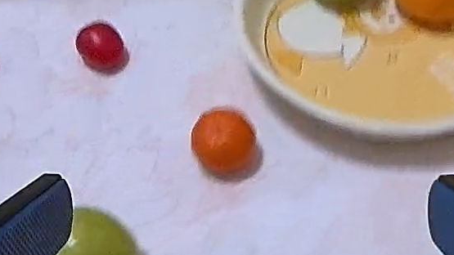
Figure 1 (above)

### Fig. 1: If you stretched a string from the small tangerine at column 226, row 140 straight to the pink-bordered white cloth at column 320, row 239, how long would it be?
7.3 centimeters

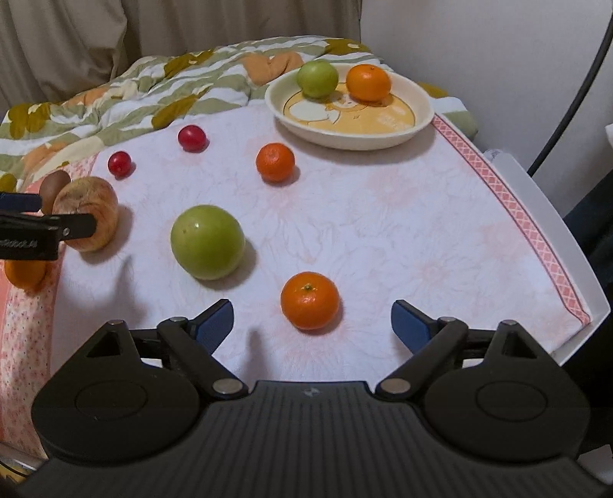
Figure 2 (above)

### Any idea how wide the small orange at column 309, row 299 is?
3.7 centimeters

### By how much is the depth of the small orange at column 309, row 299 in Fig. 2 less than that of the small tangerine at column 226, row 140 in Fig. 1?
15.9 centimeters

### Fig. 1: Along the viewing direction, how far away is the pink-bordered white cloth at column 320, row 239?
30.8 centimeters

